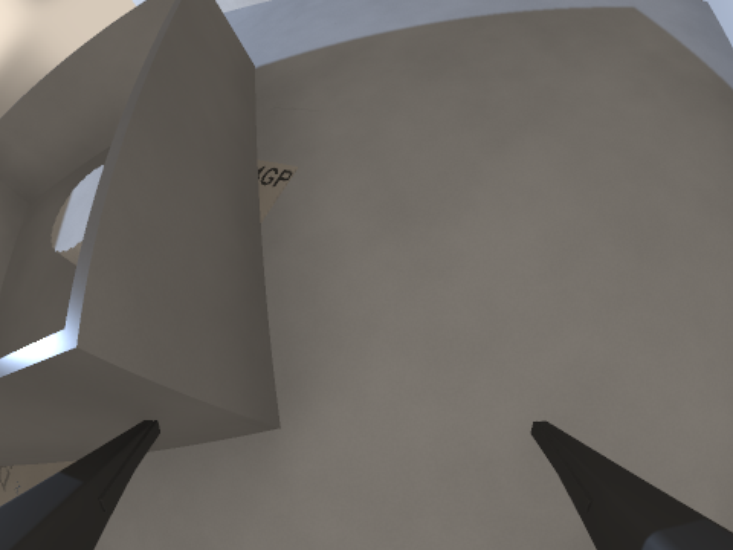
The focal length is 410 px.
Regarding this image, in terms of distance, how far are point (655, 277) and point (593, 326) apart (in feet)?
0.10

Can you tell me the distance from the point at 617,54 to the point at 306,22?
0.21 metres

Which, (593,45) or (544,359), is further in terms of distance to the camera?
(593,45)

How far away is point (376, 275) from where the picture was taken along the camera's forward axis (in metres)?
0.14

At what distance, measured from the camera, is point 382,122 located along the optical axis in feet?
0.59

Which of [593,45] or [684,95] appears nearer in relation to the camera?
[684,95]

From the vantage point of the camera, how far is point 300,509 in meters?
0.11

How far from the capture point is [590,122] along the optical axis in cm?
14.7

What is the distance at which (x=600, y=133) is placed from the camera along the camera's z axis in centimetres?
14.3

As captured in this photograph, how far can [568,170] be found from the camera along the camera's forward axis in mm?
139

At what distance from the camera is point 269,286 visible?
15.3 centimetres

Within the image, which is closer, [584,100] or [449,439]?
[449,439]

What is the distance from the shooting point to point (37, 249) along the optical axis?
22.7 cm

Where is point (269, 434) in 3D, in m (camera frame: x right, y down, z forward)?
(-0.031, 0.052, 0.125)

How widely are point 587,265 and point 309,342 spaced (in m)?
0.10

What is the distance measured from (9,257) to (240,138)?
0.24 metres

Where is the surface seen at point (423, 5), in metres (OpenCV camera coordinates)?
(0.039, -0.175, 0.227)
